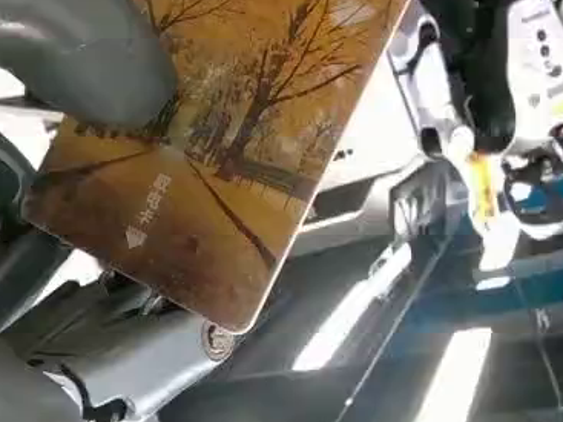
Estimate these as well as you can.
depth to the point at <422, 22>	69.0 inches
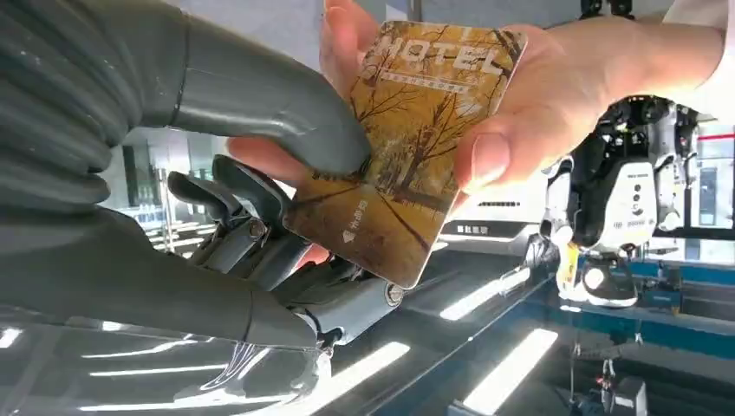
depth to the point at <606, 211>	62.2 inches
